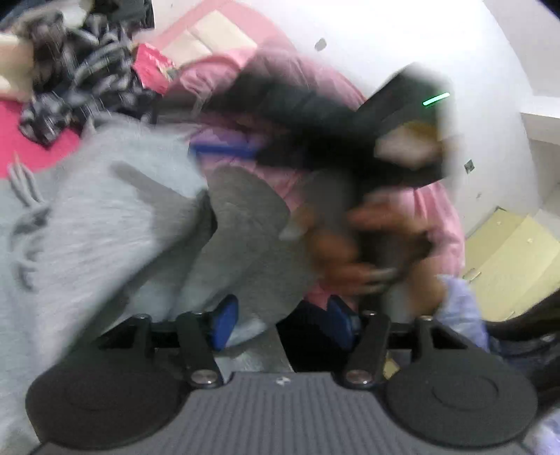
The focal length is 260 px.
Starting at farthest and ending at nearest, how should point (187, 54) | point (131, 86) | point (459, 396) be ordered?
point (187, 54)
point (131, 86)
point (459, 396)

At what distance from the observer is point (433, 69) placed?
1.135 metres

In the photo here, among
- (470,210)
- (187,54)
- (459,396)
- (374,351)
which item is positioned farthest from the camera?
(470,210)

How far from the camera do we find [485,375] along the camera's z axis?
0.166 feet

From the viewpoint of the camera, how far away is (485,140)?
130.3 cm

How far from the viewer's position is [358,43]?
1100 millimetres

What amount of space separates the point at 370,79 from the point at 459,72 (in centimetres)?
68.0

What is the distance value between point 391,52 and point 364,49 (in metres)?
0.165

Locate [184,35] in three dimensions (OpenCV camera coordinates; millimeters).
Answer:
(-508, -1057, 960)

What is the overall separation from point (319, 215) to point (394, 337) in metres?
0.092

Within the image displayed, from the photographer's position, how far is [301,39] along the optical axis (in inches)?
43.01

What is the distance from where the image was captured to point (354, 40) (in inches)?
42.97

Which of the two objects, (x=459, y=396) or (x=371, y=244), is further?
(x=371, y=244)

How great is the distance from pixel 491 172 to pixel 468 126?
0.411 m

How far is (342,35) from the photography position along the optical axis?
108.2 centimetres

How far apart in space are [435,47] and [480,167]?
86.1 cm

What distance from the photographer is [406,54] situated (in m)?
1.111

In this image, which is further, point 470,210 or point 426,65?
point 470,210

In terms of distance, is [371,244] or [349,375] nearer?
[349,375]

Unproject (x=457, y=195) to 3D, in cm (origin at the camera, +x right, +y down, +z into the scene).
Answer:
(117.6, -30.6, 145.8)

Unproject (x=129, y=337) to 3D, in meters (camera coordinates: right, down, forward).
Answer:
(-0.057, 0.035, 0.080)

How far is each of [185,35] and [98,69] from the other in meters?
1.102

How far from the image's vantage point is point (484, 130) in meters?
1.274
